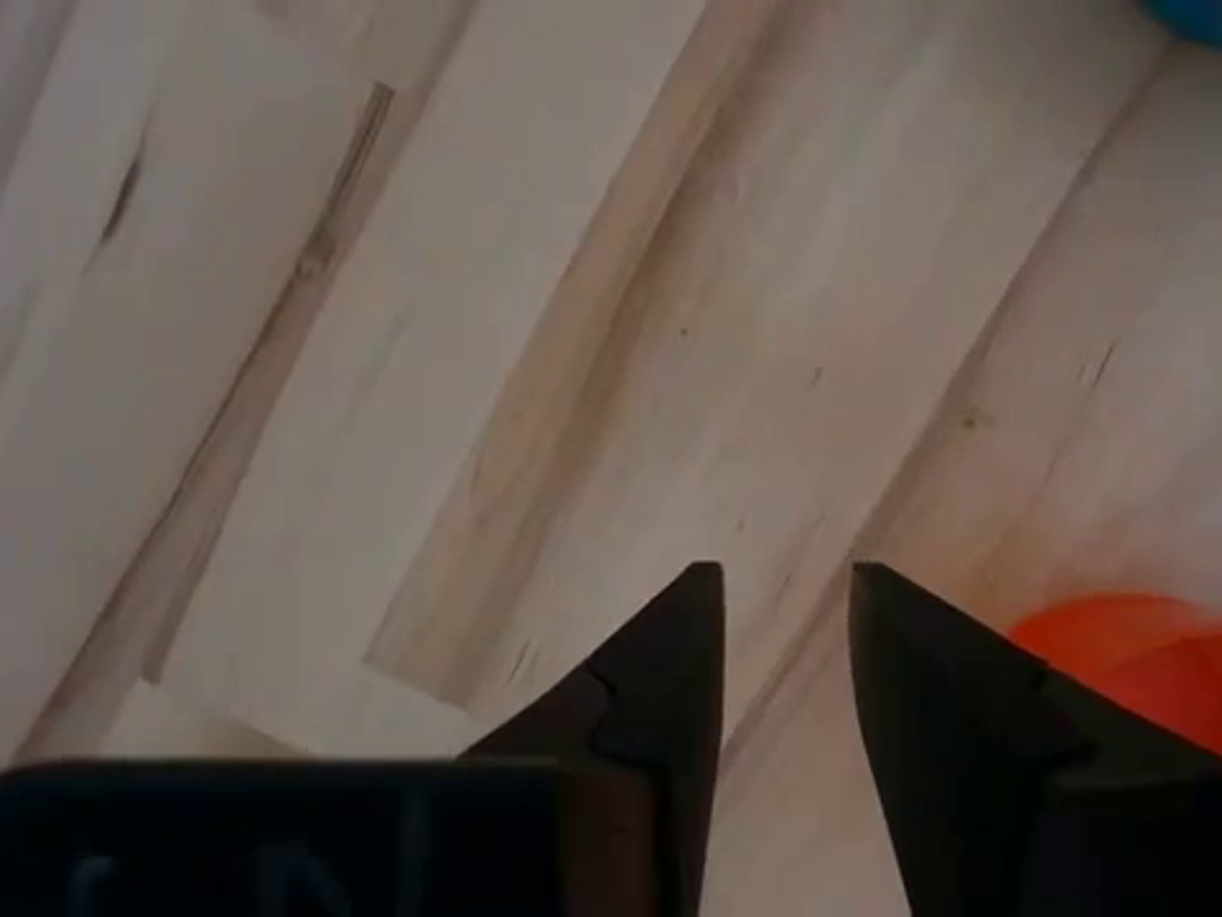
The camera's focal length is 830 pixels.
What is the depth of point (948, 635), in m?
0.08
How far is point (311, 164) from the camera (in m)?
0.18
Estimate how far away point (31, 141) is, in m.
0.17
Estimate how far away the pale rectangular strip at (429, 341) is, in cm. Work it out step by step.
Real size ≈ 4.2 cm
Edges: (332, 294), (503, 378)
Size in the image = √((503 − 332)² + (378 − 294)²) = 191 px
Distance = focal length × real size ÷ size in the image = 830 × 4.2 ÷ 191 = 18.3 cm
